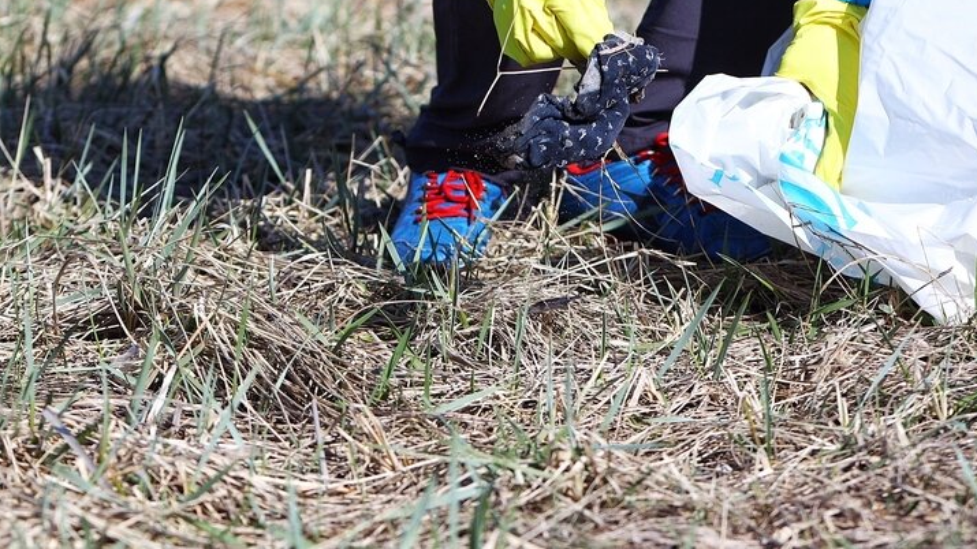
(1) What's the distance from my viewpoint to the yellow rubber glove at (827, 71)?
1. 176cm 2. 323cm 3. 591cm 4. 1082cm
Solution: 1.
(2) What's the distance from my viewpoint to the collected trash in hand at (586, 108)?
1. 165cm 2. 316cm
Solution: 1.
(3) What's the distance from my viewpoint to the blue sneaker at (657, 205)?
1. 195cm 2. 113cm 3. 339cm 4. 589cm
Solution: 1.
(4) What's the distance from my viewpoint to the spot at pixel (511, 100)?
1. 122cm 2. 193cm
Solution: 2.
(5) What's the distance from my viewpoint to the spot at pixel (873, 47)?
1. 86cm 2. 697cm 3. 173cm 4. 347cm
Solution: 3.
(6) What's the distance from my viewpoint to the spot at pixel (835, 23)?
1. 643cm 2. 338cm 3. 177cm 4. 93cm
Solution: 3.
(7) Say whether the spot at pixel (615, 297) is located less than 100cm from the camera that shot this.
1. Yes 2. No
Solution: 2.
